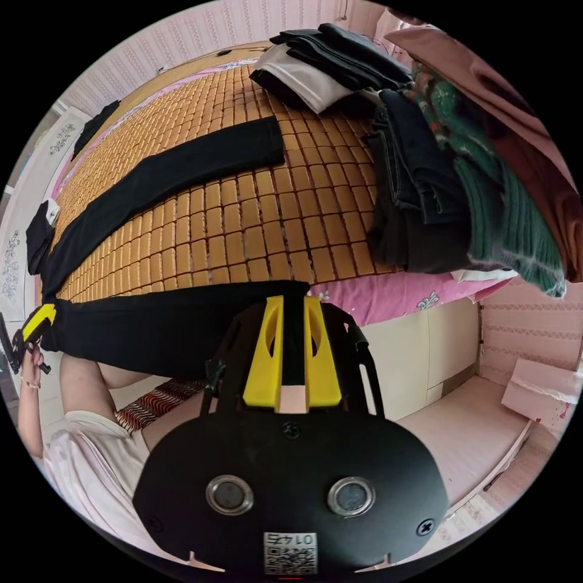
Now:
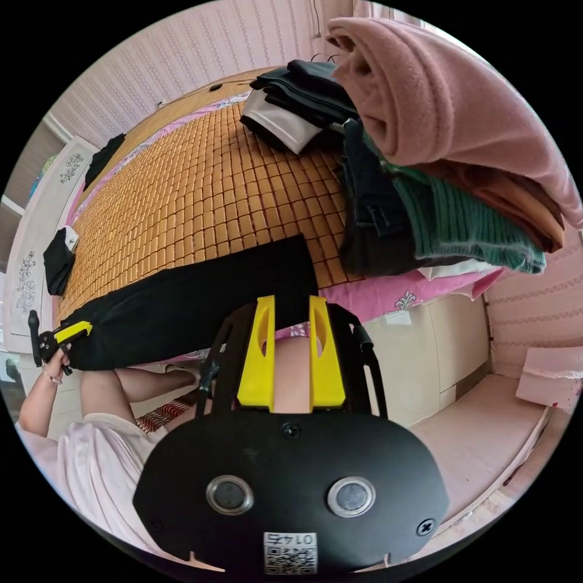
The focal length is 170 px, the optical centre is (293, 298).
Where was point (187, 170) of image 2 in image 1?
[179, 126]
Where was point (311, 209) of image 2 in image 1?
[334, 177]
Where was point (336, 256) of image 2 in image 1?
[363, 240]
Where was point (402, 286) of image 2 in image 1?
[429, 285]
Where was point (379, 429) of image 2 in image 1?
on the gripper
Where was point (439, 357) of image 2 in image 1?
[431, 354]
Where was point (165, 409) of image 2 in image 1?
[146, 400]
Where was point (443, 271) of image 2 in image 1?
[470, 275]
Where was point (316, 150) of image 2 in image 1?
[340, 115]
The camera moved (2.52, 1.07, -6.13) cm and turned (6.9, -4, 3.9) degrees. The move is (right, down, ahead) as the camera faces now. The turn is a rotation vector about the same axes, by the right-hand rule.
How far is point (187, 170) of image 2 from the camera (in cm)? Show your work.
Match in image 1: (179, 126)
Lens distortion: too large to triangulate
Depth by eye ~ 31.0 cm
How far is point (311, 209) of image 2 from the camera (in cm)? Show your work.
Match in image 1: (334, 177)
Lens distortion: too large to triangulate
Depth by eye ~ 25.6 cm
